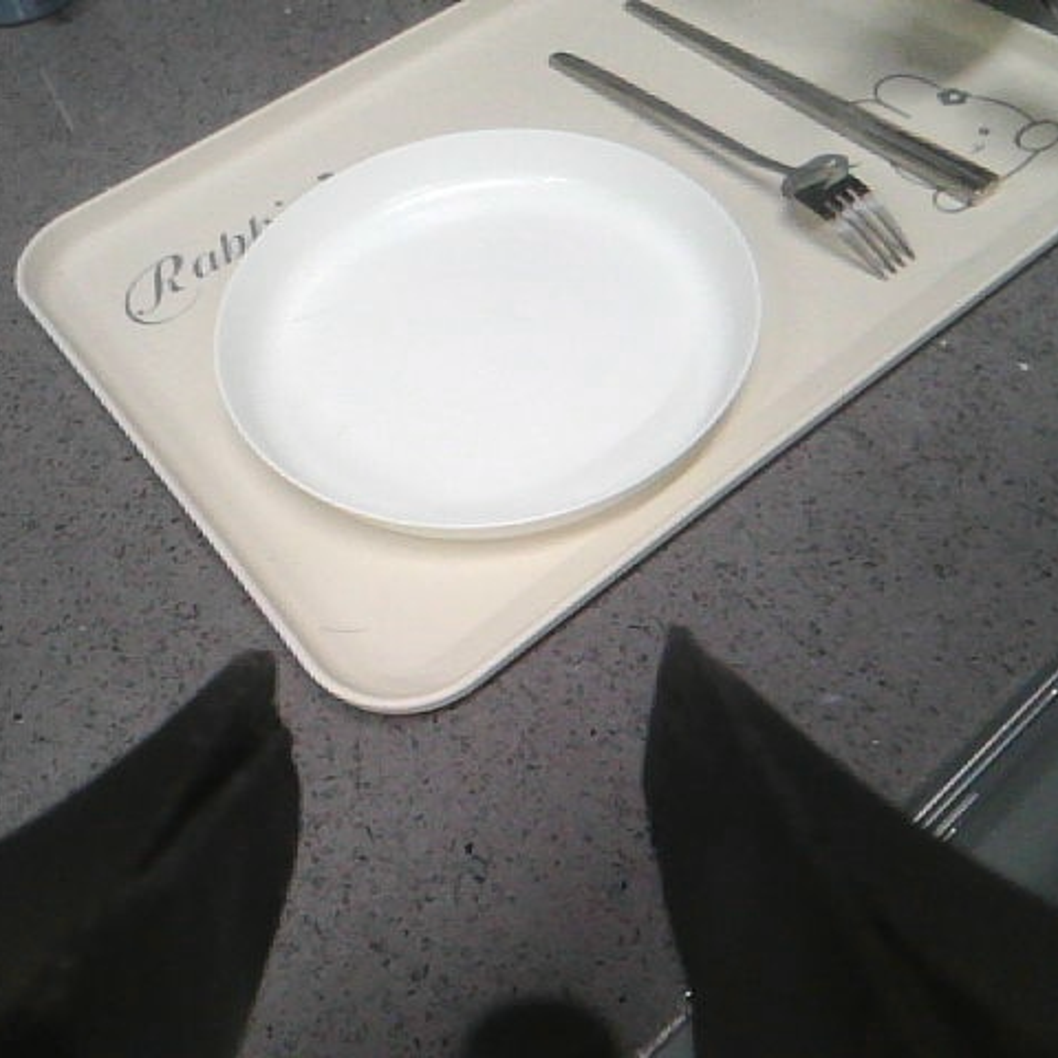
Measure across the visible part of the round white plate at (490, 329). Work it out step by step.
Actual size ~ 18.0 cm
Edge pixels: (217, 332), (757, 332)
Size in pixels = 757 - 217 = 540 px
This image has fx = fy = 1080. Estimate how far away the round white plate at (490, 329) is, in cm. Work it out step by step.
Distance from the camera = focal length * actual size / size in pixels = 1080 * 18.0 / 540 = 36.0 cm
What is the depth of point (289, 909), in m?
0.272
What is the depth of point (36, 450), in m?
0.374
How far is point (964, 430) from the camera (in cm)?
33.2
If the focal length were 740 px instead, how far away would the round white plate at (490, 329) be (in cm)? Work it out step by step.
Distance from the camera = focal length * actual size / size in pixels = 740 * 18.0 / 540 = 24.7 cm
